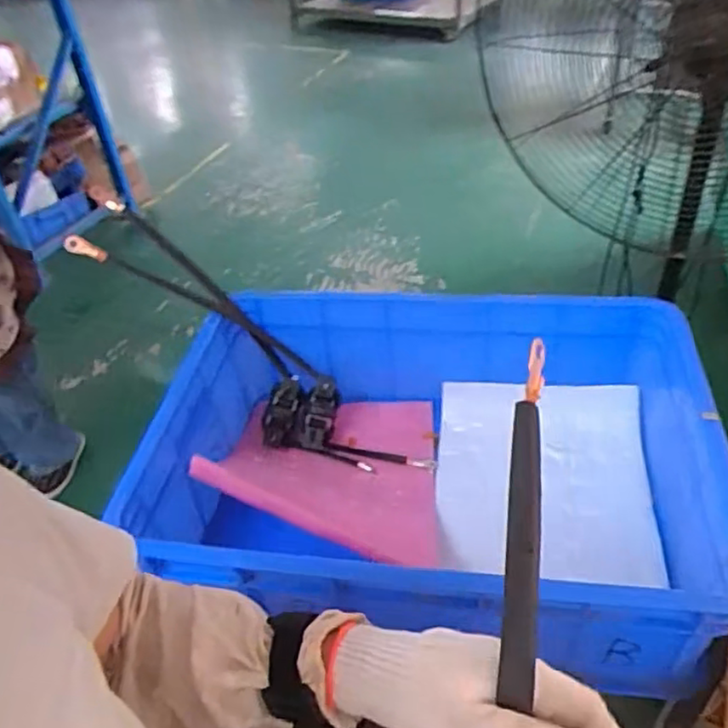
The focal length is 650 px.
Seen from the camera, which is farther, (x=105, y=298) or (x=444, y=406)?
(x=105, y=298)

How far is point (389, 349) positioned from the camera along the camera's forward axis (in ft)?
3.103

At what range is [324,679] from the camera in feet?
1.157

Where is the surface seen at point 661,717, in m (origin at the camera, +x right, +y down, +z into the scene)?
(0.516, 0.613, 1.125)

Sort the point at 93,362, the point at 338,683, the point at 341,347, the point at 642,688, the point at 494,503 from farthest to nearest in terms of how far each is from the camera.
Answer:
1. the point at 93,362
2. the point at 341,347
3. the point at 494,503
4. the point at 642,688
5. the point at 338,683

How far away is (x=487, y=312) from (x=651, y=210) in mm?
759

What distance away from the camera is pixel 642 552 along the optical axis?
30.22 inches

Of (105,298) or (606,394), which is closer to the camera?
(606,394)

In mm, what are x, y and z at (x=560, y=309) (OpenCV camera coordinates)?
(258, -72, 854)

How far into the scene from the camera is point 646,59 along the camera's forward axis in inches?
42.19

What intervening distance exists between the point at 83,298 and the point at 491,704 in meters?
2.430

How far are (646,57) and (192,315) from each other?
5.883 feet

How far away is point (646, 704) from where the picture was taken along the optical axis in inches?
45.16

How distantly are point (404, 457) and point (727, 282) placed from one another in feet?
5.101

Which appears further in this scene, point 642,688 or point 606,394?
point 606,394

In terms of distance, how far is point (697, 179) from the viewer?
1.289 meters

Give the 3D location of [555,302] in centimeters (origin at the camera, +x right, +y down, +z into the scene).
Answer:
(25.2, -8.1, 85.1)

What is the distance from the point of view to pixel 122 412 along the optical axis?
2413 millimetres

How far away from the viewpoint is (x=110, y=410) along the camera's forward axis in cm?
239.5

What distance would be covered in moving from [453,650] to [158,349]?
7.181 ft

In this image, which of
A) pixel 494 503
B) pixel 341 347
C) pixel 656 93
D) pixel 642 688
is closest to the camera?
pixel 642 688

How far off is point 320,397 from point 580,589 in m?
0.463

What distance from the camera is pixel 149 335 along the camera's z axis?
2409 millimetres
